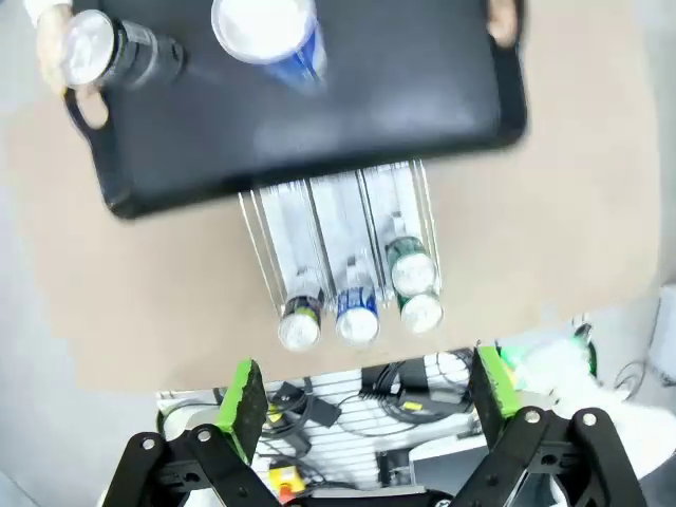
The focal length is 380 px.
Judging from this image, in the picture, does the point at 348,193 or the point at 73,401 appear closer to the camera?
the point at 348,193

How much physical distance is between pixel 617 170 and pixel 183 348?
31.76 inches

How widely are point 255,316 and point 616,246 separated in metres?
0.633

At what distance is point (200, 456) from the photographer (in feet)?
0.286

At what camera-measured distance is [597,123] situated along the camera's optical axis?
1.587ft

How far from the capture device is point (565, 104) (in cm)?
47.8

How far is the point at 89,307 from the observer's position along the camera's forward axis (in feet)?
1.994

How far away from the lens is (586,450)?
7.7cm

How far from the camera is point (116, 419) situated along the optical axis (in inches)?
71.56

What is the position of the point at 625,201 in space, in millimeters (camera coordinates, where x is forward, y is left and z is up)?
(521, -495, 98)

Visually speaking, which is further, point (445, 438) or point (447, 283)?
point (445, 438)

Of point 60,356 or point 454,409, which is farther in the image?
point 60,356

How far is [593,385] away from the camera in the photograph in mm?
595

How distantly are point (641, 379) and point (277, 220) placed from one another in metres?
2.321

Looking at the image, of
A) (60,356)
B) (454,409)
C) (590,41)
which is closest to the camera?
(590,41)

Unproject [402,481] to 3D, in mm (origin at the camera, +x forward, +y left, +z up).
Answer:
(861, -168, -573)

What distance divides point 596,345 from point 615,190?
57.71 inches

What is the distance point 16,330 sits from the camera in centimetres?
168.1

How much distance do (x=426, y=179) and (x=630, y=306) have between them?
1.710 m

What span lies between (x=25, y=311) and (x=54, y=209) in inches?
66.96

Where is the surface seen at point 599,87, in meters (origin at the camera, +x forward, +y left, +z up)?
(0.465, -0.417, 0.273)

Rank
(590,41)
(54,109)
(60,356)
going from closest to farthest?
(590,41) → (54,109) → (60,356)

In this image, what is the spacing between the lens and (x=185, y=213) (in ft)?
1.792
